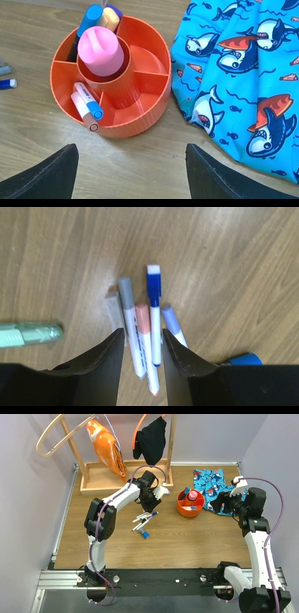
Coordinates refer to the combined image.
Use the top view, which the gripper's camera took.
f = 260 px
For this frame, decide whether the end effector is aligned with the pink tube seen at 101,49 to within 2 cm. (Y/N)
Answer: N.
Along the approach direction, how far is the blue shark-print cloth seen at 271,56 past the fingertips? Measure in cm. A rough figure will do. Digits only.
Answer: 19
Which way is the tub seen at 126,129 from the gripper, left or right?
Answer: left
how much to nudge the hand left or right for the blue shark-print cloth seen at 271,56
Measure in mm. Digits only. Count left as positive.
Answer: -176
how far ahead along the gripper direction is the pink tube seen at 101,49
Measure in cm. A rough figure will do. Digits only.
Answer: 13
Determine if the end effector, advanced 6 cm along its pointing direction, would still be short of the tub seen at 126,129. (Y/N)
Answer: Y.
